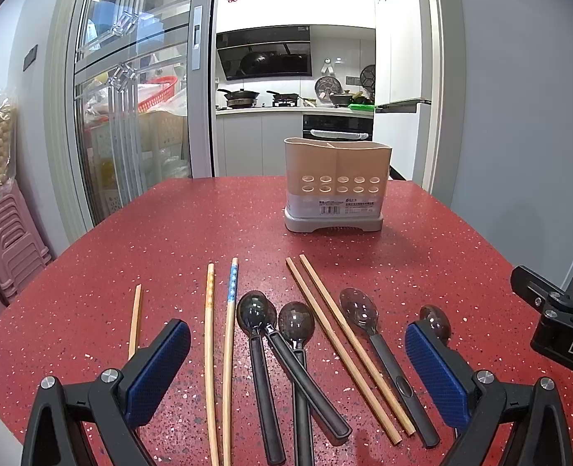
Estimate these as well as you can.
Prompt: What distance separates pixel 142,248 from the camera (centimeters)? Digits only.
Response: 30.1

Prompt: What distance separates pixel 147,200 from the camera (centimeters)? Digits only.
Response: 49.3

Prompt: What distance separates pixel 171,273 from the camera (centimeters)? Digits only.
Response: 24.8

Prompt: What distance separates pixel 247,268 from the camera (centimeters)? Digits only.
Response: 25.6

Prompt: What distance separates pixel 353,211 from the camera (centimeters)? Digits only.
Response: 36.8

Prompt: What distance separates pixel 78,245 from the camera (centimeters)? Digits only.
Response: 31.7

